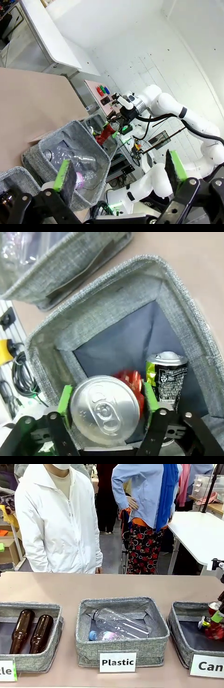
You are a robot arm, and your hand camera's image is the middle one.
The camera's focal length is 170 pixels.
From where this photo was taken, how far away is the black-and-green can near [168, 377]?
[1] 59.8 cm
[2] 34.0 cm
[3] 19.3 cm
[3] 19.3 cm
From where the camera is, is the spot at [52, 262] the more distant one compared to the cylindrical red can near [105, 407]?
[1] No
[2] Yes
[2] Yes
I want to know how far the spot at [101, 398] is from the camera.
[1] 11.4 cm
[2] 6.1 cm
[1] 11.4 cm
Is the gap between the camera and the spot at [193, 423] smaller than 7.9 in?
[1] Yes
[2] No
[1] Yes
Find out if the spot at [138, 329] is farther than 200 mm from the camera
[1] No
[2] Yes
[2] Yes
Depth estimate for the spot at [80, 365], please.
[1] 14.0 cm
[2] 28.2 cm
[2] 28.2 cm
